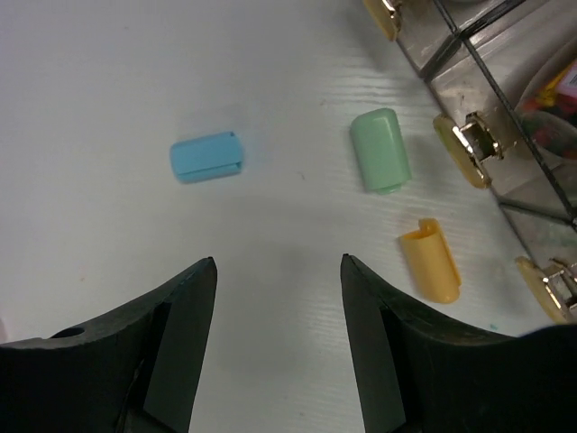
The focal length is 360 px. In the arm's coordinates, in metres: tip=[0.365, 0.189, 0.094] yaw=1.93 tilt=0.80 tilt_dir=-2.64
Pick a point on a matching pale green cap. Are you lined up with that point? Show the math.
Matching pale green cap: pixel (380, 150)
Spot straight below the gripper: (298, 242)
Error right in the image ≈ 0.046 m
Error up in the image ≈ 0.051 m
Image right, in the arm's axes = (cos(yaw), sin(yaw)) = (cos(1.93), sin(1.93)) = (-0.352, 0.936)
Image up, in the arm's axes = (-sin(yaw), cos(yaw)) = (-0.936, -0.352)
Move = error right × image right + error up × image up = 0.046 × (-0.352, 0.936) + 0.051 × (-0.936, -0.352) = (-0.064, 0.025) m
Goal = tip + move = (0.365, 0.189) + (-0.064, 0.025) = (0.301, 0.214) m
Length of the move = √((-0.064)² + 0.025²) = 0.069 m
Lined up (within 0.02 m)? 0.069 ≥ 0.02, so no
